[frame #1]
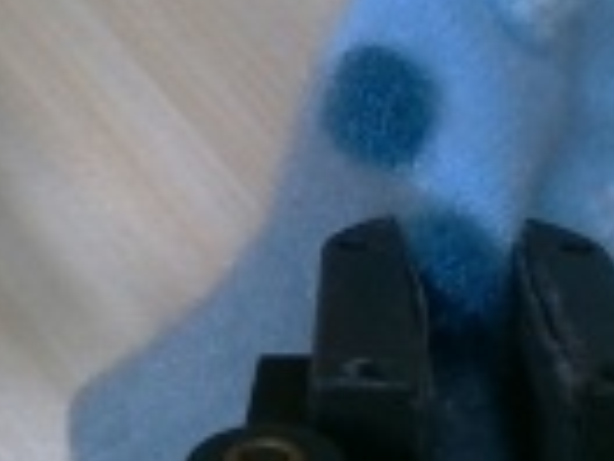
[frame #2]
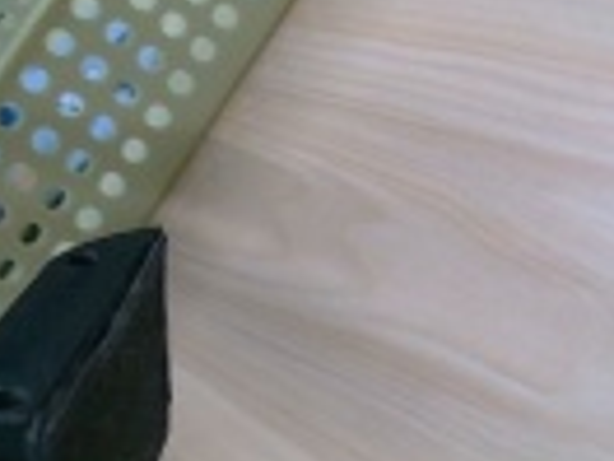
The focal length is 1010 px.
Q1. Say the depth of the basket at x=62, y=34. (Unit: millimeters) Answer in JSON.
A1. {"value_mm": 347}

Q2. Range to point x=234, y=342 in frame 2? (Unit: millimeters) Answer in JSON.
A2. {"value_mm": 321}

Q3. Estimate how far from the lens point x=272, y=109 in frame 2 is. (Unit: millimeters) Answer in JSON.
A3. {"value_mm": 371}

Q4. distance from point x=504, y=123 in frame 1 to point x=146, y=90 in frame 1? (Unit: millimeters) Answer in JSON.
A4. {"value_mm": 94}

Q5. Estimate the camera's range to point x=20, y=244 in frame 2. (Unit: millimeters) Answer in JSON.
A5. {"value_mm": 357}

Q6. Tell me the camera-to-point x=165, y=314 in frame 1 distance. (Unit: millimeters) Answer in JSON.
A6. {"value_mm": 162}

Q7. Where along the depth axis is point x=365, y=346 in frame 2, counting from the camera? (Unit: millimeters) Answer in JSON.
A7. {"value_mm": 283}

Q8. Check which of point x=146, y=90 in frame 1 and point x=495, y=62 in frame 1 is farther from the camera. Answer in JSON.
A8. {"value": "point x=146, y=90 in frame 1"}

